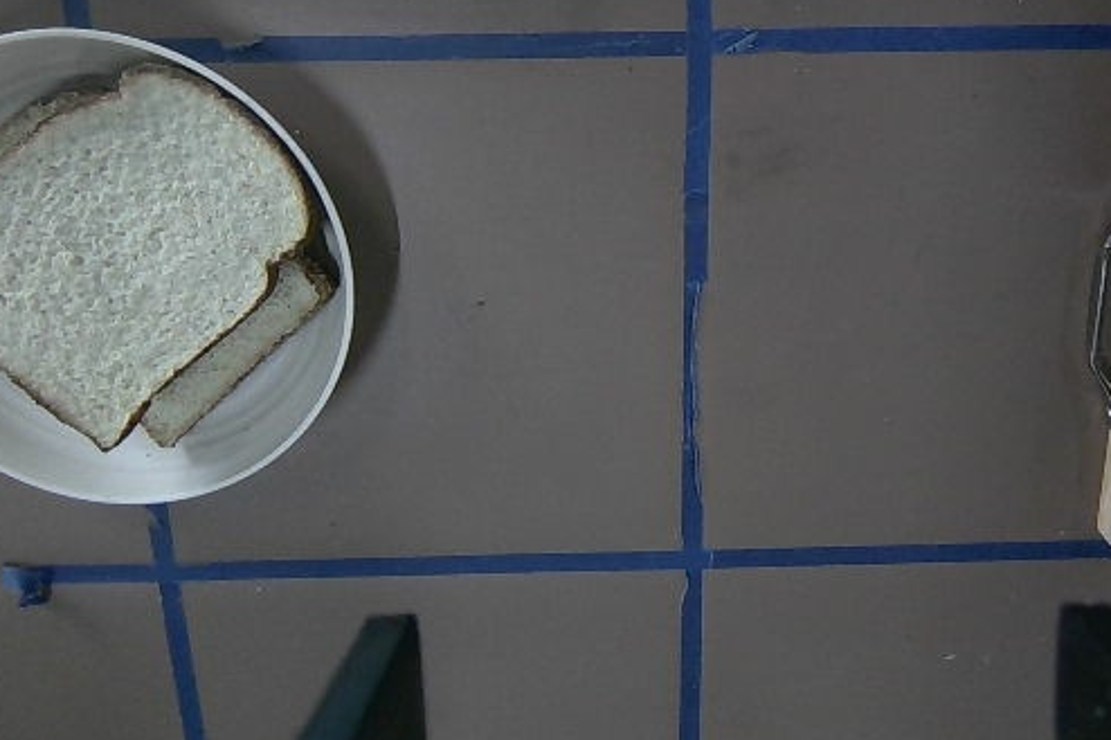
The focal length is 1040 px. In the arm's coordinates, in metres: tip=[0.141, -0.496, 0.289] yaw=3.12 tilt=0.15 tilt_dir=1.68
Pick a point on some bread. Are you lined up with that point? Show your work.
Bread: at (102, 255)
Going straight down, the gripper lands at: (670, 234)
Offset right in the picture ≈ -0.220 m
Offset up in the picture ≈ 0.004 m
Picture right, in the arm's axes = (cos(yaw), sin(yaw)) = (cos(3.12), sin(3.12)) = (-1.000, 0.022)
Picture up, in the arm's axes = (-sin(yaw), cos(yaw)) = (-0.022, -1.000)
Move = offset right × picture right + offset up × picture up = -0.220 × (-1.000, 0.022) + 0.004 × (-0.022, -1.000) = (0.220, -0.009) m
Goal = tip + move = (0.141, -0.496) + (0.220, -0.009) = (0.361, -0.505) m
Length of the move = √(0.220² + (-0.009)²) = 0.220 m
Lined up (within 0.02 m)? 0.220 ≥ 0.02, so no
